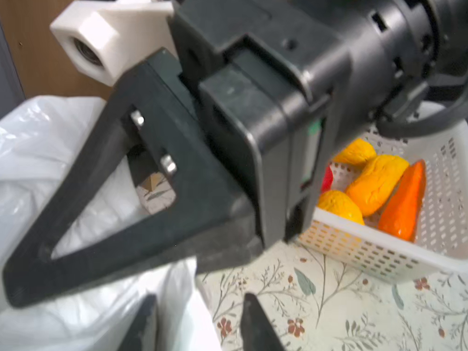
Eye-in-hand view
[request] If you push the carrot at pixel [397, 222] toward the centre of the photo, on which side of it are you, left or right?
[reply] Right
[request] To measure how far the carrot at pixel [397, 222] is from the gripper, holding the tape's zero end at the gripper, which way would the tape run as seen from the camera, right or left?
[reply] Right
